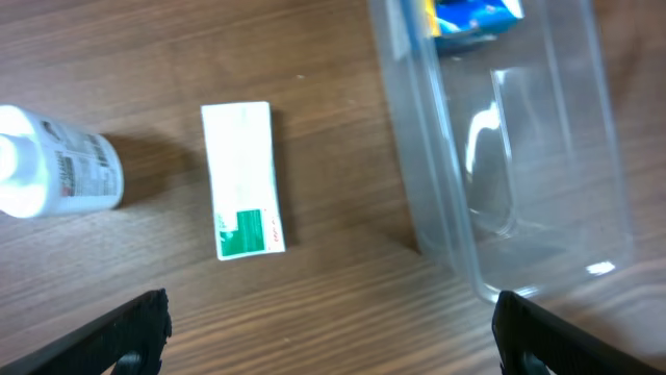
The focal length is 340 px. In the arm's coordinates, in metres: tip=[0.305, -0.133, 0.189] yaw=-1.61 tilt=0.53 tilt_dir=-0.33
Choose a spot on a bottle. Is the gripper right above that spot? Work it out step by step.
Bottle: at (60, 168)
Going straight down, the gripper lands at: (293, 237)
Offset right in the picture: about -0.136 m
Offset up in the picture: about 0.047 m
Picture right, in the arm's axes = (cos(yaw), sin(yaw)) = (cos(-1.61), sin(-1.61)) = (-0.039, -0.999)
Picture up, in the arm's axes = (-sin(yaw), cos(yaw)) = (0.999, -0.039)
Move = offset right * picture right + offset up * picture up = -0.136 * (-0.039, -0.999) + 0.047 * (0.999, -0.039) = (0.052, 0.134) m
New position = tip + move = (0.305, -0.133) + (0.052, 0.134) = (0.357, 0.001) m
Length of the move = sqrt(0.052^2 + 0.134^2) = 0.144 m
Lined up (within 0.02 m)? 0.144 >= 0.02, so no
